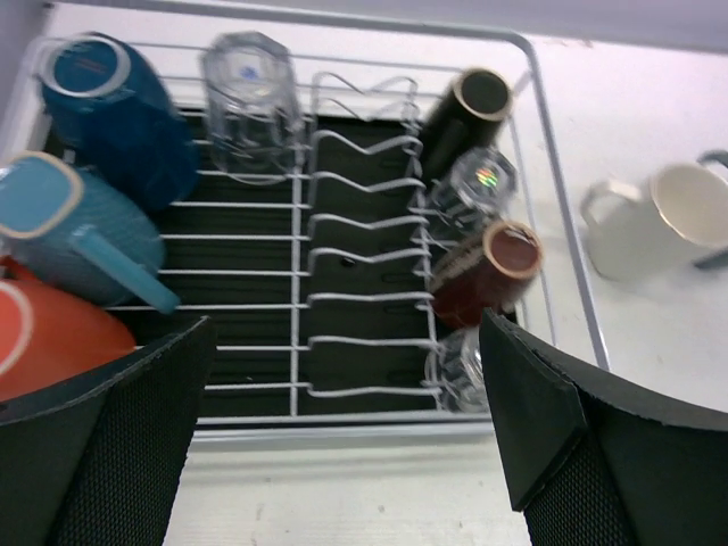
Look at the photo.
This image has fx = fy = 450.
Q1. Cropping in from just one edge, from which edge, top or bottom, would the glossy orange mug @ (47, 340) survive longer than the textured light blue mug @ (69, 228)?
A1. top

Q2. If a reach ended at the glossy orange mug @ (47, 340) instead of the round dark brown cup @ (484, 267), which way must the arm go to fix it, left or right?
A2. right

Q3. Sweeping the gripper from the image's right edge toward its left edge, which object does it meet first, the glossy orange mug @ (47, 340) or the round dark brown cup @ (484, 267)?
A3. the round dark brown cup

